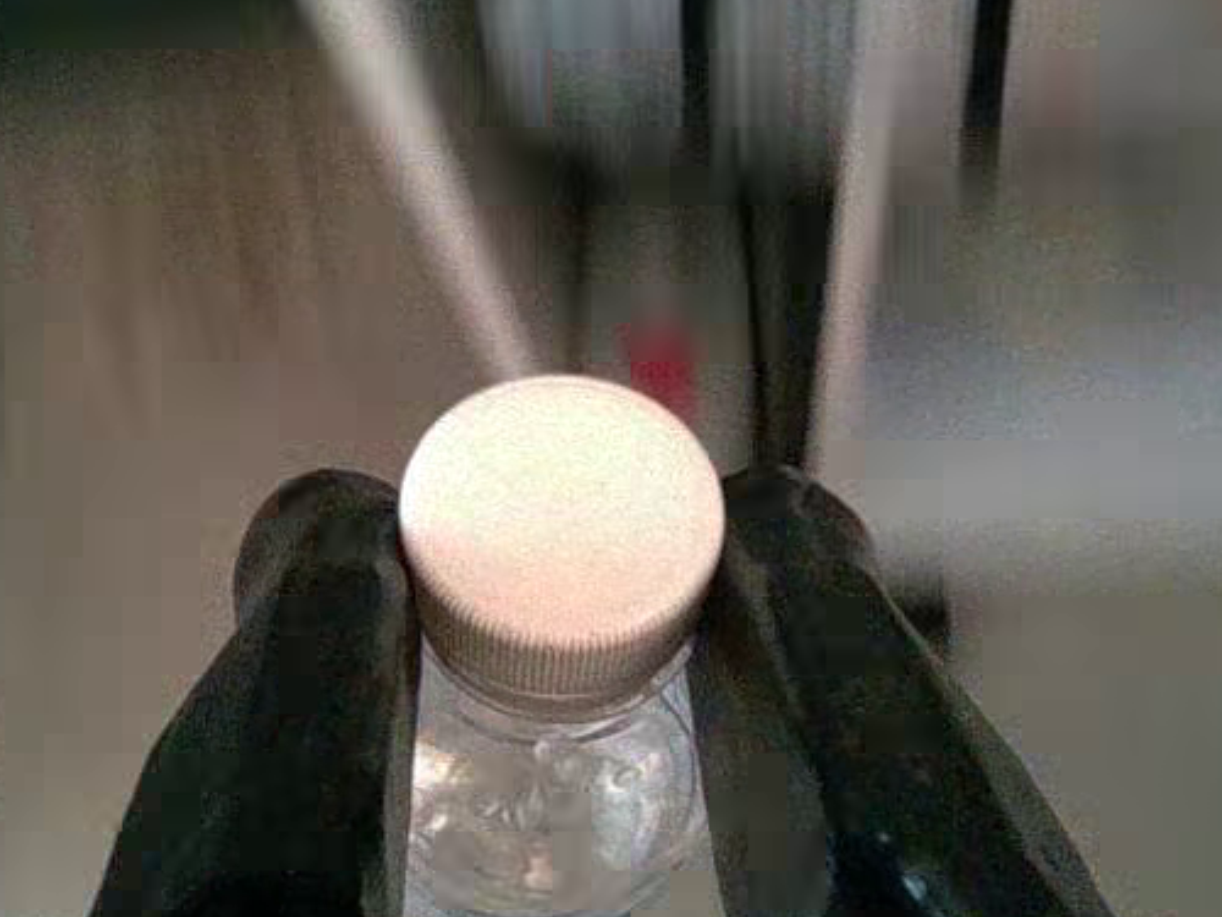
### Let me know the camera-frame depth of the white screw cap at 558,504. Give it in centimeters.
approx. 8.6 cm

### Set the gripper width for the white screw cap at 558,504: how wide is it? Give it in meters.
approx. 0.026 m

